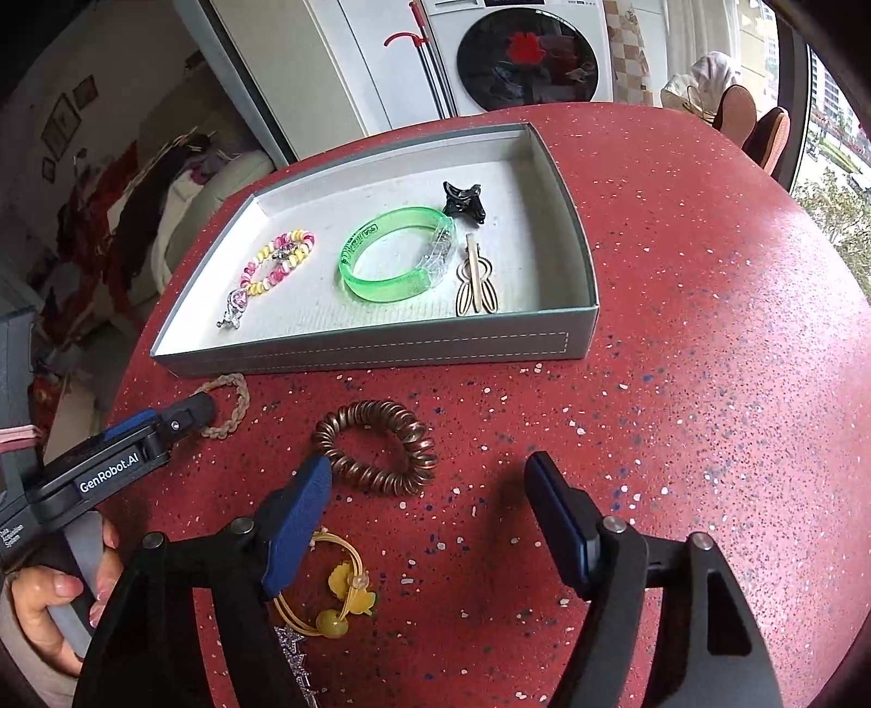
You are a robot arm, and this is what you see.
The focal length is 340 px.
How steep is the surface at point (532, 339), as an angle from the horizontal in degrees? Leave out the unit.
88
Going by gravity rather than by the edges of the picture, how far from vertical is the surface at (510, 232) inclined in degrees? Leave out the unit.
89
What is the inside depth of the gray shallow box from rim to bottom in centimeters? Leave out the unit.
3.2
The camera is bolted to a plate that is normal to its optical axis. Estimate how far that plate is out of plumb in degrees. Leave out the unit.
54
